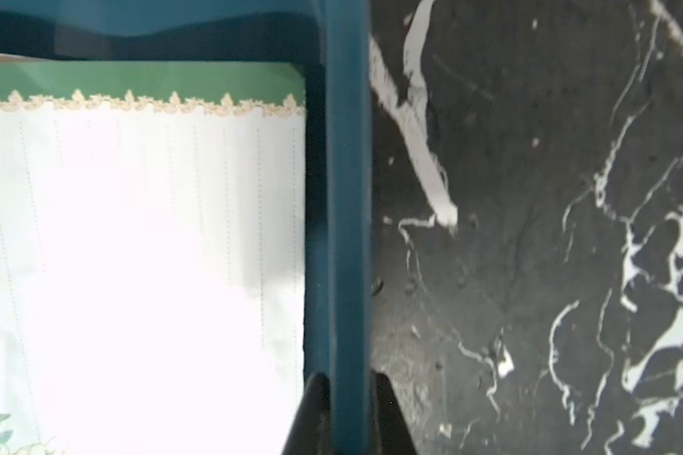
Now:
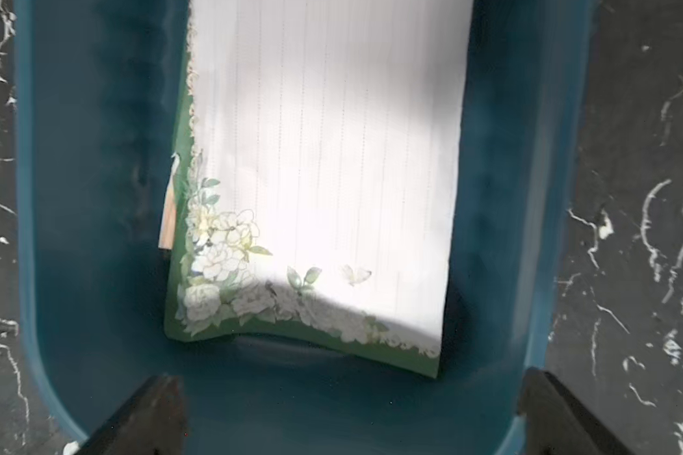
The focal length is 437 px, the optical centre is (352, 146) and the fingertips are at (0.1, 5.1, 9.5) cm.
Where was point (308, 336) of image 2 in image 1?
out of view
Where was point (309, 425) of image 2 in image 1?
out of view
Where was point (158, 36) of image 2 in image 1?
out of view
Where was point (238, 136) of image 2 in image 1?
[25, 355]
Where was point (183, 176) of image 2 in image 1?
out of view
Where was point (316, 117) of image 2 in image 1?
[119, 322]
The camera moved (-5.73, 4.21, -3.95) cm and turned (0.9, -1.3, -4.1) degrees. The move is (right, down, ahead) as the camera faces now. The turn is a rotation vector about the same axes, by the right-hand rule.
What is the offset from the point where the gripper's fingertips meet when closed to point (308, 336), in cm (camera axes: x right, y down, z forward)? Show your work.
In image 1: out of view, so can't triangulate
Depth by eye: about 19.1 cm
Right of the camera: about -1.9 cm
Down from the camera: about 7.7 cm
Offset = (right, down, depth) - fingertips = (-1.9, 7.7, 19.1) - (0.1, 5.1, 9.5) = (-2.0, 2.6, 9.6) cm
Between the fingers? no
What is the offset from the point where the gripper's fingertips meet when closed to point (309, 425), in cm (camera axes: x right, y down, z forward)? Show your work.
In image 1: out of view, so can't triangulate
Depth by eye: about 16.8 cm
Right of the camera: about -1.7 cm
Down from the camera: about 10.0 cm
Offset = (right, down, depth) - fingertips = (-1.7, 10.0, 16.8) - (0.1, 5.1, 9.5) = (-1.8, 4.9, 7.3) cm
Between the fingers? no
